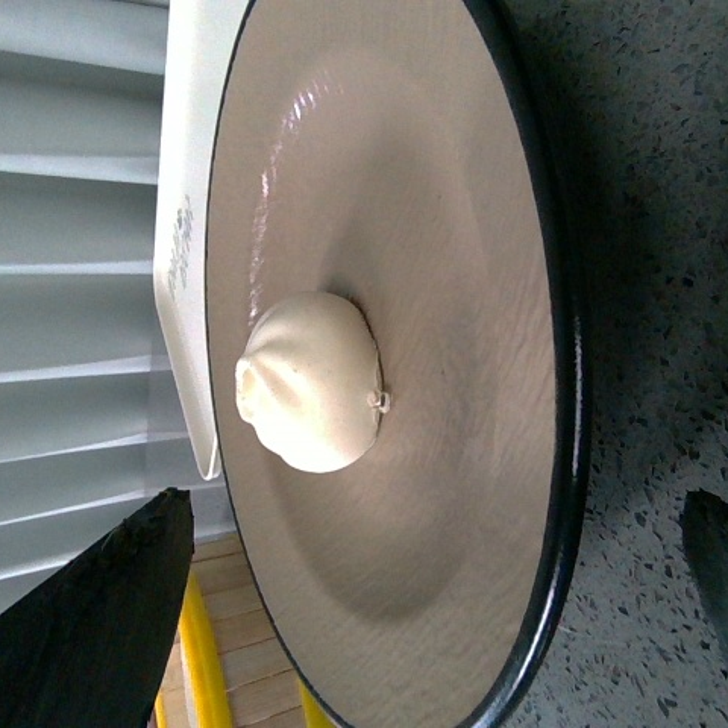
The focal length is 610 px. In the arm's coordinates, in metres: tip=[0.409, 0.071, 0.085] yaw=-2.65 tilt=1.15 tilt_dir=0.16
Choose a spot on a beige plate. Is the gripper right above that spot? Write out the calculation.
Beige plate: at (370, 175)
Spot straight below the gripper: (666, 456)
Offset right in the picture ≈ -0.092 m
Offset up in the picture ≈ 0.061 m
Picture right, in the arm's axes = (cos(yaw), sin(yaw)) = (cos(-2.65), sin(-2.65)) = (-0.882, -0.472)
Picture up, in the arm's axes = (-sin(yaw), cos(yaw)) = (0.472, -0.882)
Move = offset right · picture right + offset up · picture up = -0.092 · (-0.882, -0.472) + 0.061 · (0.472, -0.882) = (0.110, -0.010) m
Target = tip + move = (0.409, 0.071) + (0.110, -0.010) = (0.519, 0.061) m
Length of the move = √(0.110² + (-0.010)²) = 0.110 m
Lined up (within 0.02 m)? 0.110 ≥ 0.02, so no
